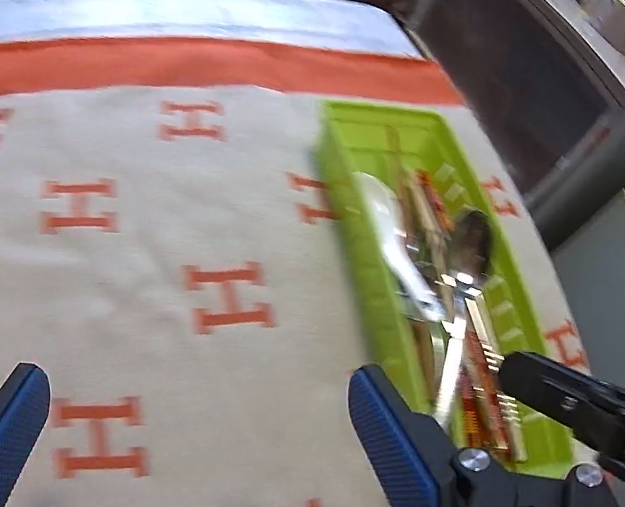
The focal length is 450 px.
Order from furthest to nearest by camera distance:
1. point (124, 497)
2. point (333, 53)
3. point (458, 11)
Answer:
point (458, 11) → point (333, 53) → point (124, 497)

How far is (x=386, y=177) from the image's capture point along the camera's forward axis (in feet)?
1.134

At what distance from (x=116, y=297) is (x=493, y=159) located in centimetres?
35.7

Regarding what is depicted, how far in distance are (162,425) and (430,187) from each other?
261 millimetres

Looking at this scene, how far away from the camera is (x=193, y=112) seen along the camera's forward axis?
31.7 cm

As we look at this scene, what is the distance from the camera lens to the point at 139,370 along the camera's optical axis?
214 millimetres

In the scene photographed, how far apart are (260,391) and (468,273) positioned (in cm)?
15.9

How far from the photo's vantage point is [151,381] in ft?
0.699

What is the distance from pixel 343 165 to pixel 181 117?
126mm

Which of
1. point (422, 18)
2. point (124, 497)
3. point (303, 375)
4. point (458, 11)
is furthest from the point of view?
point (422, 18)

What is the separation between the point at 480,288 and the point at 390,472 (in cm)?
22.1

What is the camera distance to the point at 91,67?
0.310 meters

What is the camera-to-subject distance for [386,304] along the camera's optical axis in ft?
0.816

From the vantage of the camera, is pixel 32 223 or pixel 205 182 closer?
pixel 32 223

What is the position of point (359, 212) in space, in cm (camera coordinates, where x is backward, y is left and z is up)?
(-27.3, -3.0, 2.5)

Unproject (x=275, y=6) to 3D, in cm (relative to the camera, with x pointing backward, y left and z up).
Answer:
(-45.6, 2.8, 28.4)

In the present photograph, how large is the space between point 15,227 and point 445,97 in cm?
41.4

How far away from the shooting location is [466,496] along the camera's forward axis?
75mm

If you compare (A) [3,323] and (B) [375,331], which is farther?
(B) [375,331]

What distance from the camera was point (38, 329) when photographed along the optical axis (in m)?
0.203

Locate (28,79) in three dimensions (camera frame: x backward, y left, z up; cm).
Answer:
(-28.5, 22.1, 14.3)

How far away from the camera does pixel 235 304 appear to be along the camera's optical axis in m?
0.251

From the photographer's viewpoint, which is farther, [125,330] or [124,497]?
[125,330]
